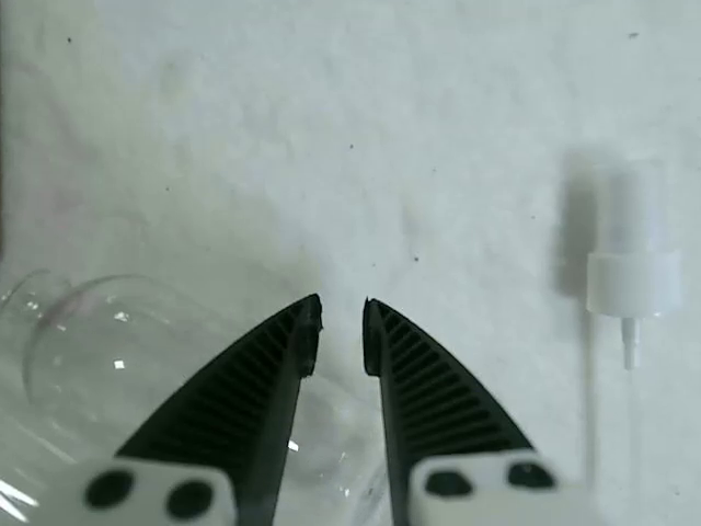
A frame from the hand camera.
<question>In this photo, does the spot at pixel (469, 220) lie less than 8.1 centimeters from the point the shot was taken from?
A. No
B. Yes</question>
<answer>A. No</answer>
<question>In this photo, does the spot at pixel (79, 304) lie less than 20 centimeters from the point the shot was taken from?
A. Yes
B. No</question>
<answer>A. Yes</answer>
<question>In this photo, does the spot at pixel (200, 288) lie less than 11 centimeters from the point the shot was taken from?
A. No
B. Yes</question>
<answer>A. No</answer>
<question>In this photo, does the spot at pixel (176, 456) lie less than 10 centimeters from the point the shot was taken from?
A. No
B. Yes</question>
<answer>B. Yes</answer>
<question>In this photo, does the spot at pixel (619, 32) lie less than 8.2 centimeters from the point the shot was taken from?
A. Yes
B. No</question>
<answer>B. No</answer>
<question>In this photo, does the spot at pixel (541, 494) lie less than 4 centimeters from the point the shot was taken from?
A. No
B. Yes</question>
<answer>A. No</answer>
